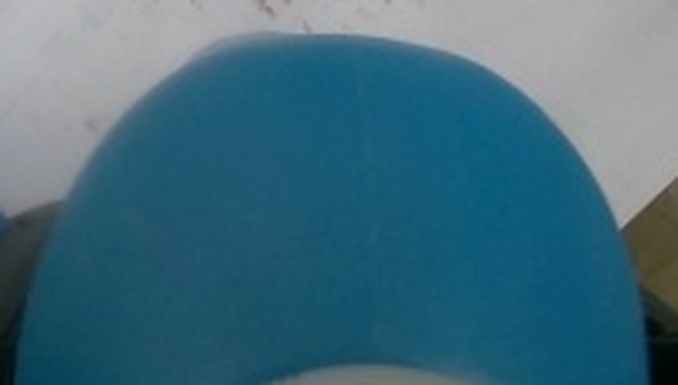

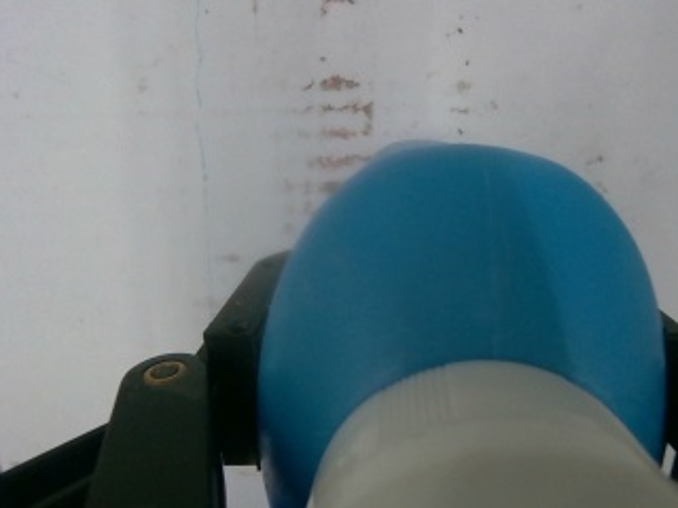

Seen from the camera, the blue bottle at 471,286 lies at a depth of seven centimetres.
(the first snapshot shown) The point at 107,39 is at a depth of forty centimetres.
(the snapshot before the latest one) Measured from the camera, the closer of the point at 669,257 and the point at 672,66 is the point at 672,66.
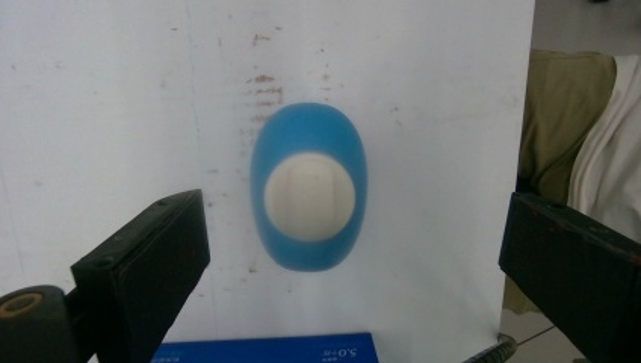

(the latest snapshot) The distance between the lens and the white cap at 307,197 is eleven centimetres.
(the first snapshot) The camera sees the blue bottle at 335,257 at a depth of seven centimetres.
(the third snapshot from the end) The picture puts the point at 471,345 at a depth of seven centimetres.
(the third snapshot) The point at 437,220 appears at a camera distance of thirty-two centimetres.
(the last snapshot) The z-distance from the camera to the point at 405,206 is thirty-one centimetres.
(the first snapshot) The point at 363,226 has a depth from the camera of seven centimetres.
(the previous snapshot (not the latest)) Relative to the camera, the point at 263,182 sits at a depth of twenty-one centimetres.
